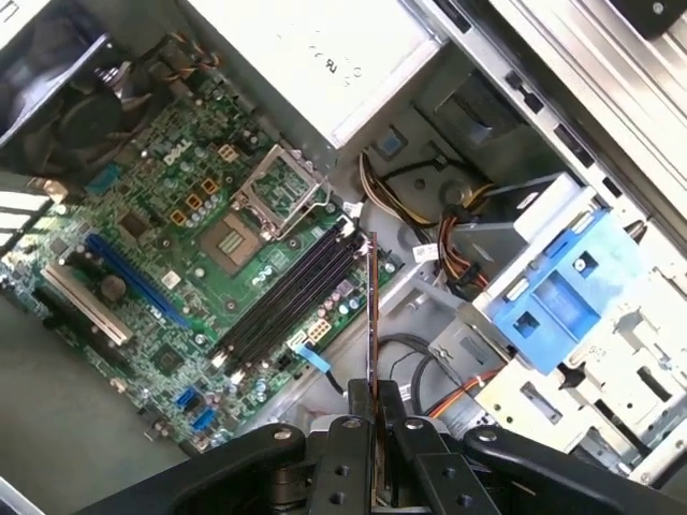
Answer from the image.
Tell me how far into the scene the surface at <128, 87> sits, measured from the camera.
I'd say 25.5 centimeters.

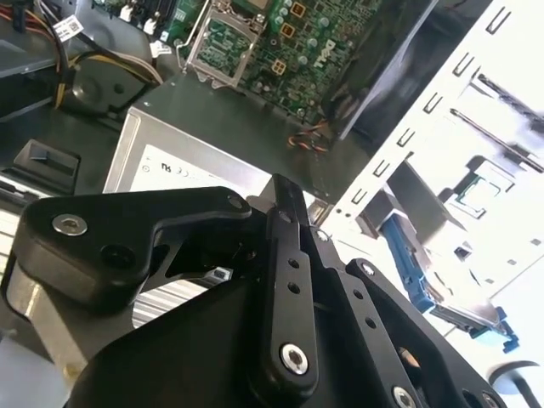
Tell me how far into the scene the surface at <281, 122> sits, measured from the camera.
I'd say 32.7 centimeters.

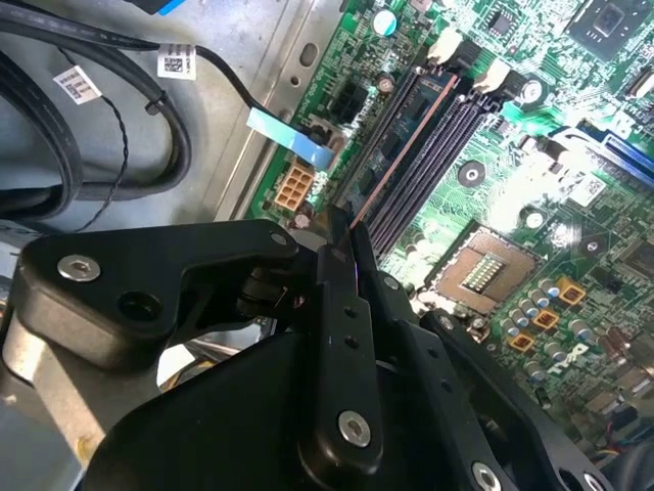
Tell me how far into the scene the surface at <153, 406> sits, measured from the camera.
I'd say 6.0 centimeters.

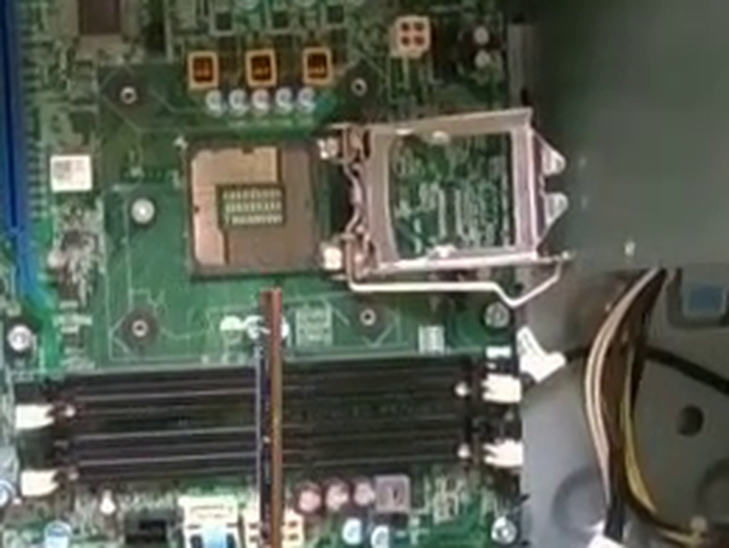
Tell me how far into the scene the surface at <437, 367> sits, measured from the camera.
I'd say 37.0 centimeters.

